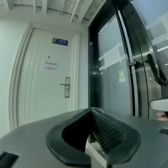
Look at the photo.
Work out how far the closed white panelled door at pixel (43, 94) is from the camera's viewpoint. (in cm) -> 111 centimeters or so.
What's the z-distance of the lever handle at pixel (65, 85) from the camera? (in cm) -> 124 centimeters, roughly.
Which sits closer to the camera, pixel (85, 19) or pixel (100, 68), in this frame? -> Pixel (100, 68) is closer to the camera.
Where along the depth axis is pixel (70, 91), counting from the camera? (in cm) -> I'd estimate 126 centimeters.
